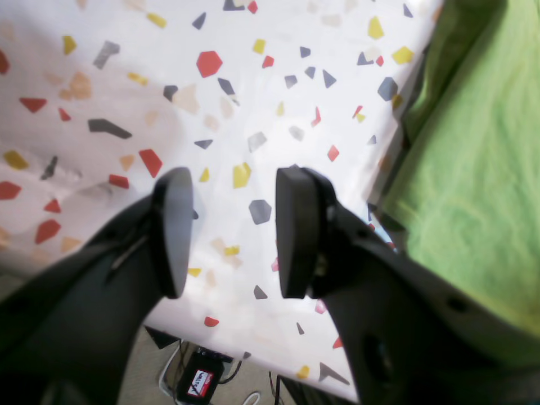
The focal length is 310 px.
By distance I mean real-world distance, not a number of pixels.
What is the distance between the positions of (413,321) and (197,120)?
0.135m

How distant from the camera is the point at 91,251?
0.070m

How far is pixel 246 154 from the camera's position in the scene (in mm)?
171

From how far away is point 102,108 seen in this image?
141 millimetres

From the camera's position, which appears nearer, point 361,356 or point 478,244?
point 361,356

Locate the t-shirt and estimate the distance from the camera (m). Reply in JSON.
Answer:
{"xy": [499, 169], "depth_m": 0.234}

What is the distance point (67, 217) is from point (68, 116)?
4.8 centimetres

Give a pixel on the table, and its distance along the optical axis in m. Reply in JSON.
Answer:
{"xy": [111, 101], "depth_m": 0.143}

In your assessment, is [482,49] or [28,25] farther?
[482,49]

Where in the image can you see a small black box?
(200,382)

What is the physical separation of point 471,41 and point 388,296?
0.216 meters

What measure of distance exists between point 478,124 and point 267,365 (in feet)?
0.664

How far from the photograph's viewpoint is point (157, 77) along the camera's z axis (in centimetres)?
15.0

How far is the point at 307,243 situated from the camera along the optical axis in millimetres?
87

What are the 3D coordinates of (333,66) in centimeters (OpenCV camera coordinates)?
(3.7, -8.0, 18.6)

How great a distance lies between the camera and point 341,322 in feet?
0.303

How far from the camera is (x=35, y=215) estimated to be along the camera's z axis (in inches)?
5.01

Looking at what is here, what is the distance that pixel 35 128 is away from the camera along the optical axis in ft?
0.426

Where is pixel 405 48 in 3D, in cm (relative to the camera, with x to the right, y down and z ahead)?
(8.5, -9.7, 20.3)

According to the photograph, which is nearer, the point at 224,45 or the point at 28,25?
the point at 28,25
